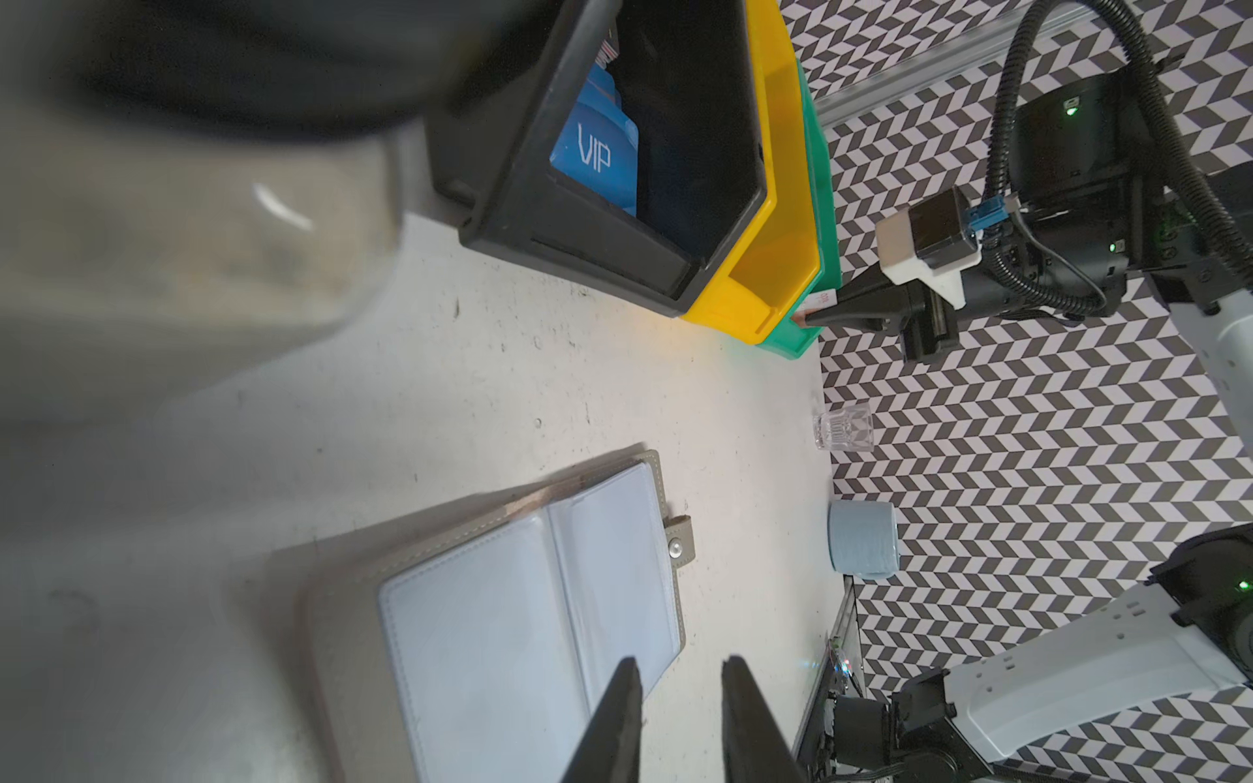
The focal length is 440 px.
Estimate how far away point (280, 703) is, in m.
0.094
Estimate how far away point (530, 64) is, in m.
0.108
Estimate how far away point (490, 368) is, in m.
0.151
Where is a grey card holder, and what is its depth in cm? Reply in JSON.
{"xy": [516, 611], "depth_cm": 14.1}
